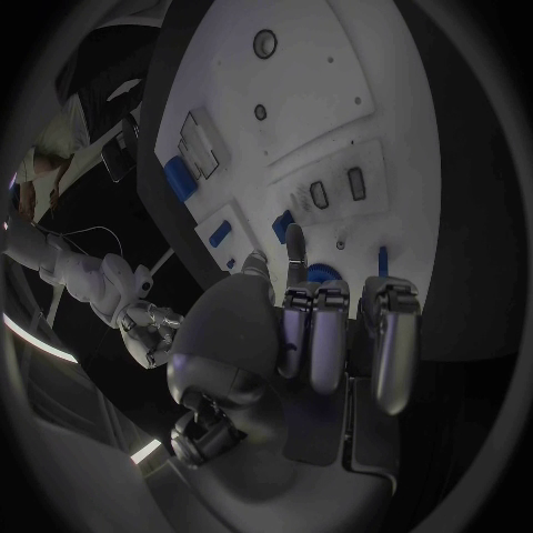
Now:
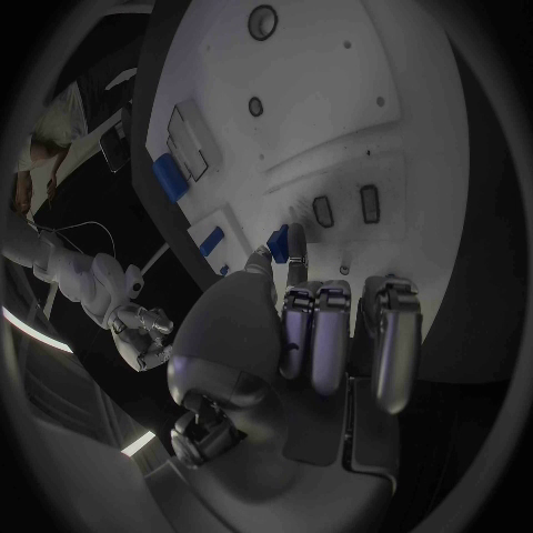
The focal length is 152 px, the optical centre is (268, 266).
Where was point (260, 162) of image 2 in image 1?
[264, 158]
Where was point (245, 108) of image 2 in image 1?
[252, 113]
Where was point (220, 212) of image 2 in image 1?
[228, 206]
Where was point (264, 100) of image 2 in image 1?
[268, 106]
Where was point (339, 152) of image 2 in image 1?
[329, 145]
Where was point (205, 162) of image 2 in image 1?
[216, 160]
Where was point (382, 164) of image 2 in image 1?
[363, 150]
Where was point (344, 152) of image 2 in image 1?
[333, 144]
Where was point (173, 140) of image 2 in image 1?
[185, 143]
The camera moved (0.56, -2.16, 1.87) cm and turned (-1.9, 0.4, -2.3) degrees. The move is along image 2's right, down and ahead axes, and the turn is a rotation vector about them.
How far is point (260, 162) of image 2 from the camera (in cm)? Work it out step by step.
Same point in image 1: (264, 158)
Lens distortion: too large to triangulate
Estimated depth ~ 11.5 cm
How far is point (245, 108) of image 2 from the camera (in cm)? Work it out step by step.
Same point in image 1: (252, 113)
Lens distortion: too large to triangulate
Estimated depth ~ 8.9 cm
